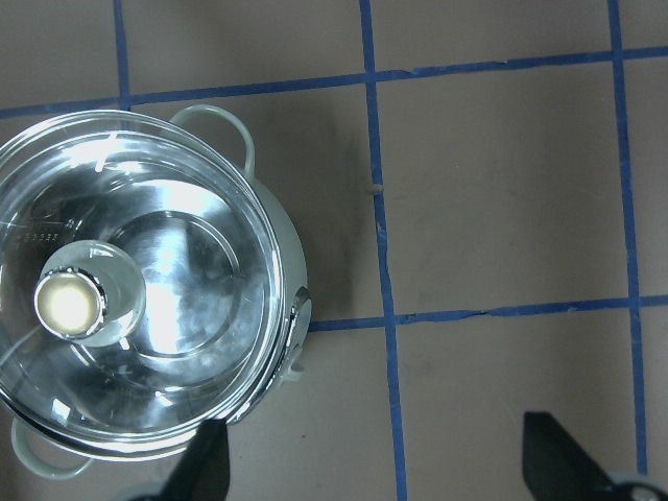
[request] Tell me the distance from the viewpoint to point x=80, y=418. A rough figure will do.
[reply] 36 cm
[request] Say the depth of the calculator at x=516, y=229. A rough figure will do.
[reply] Not in this picture
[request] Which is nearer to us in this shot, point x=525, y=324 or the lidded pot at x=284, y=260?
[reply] The lidded pot at x=284, y=260
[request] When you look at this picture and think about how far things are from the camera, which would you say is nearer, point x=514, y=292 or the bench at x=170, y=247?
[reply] Not in the image
